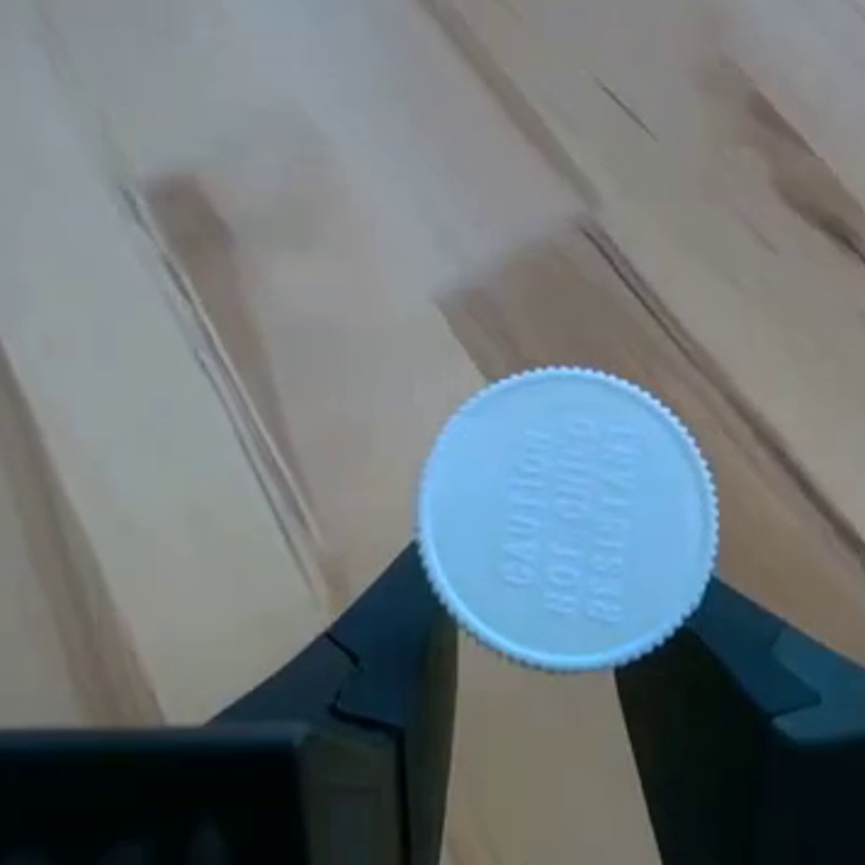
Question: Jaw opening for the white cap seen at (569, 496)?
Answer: Roughly 1.0in.

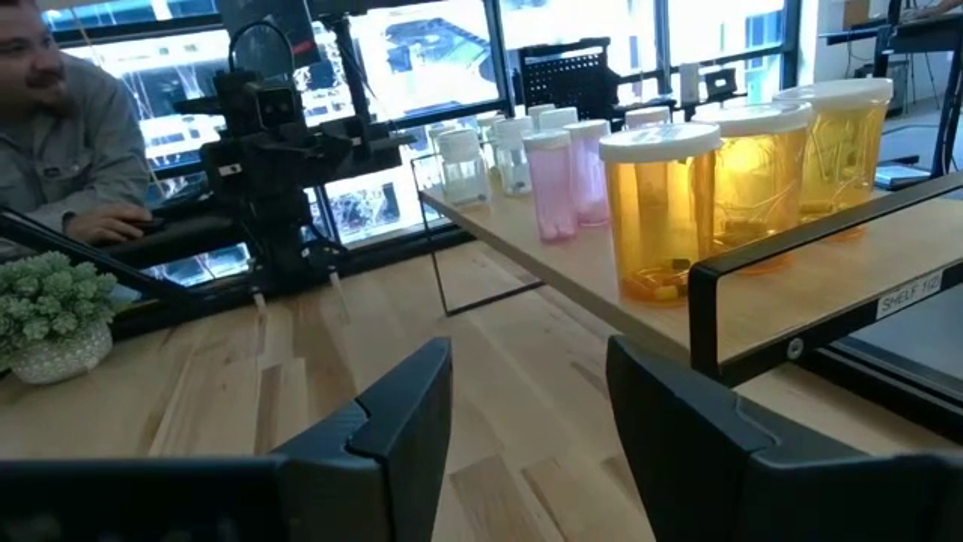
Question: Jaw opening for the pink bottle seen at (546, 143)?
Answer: Roughly 0.8in.

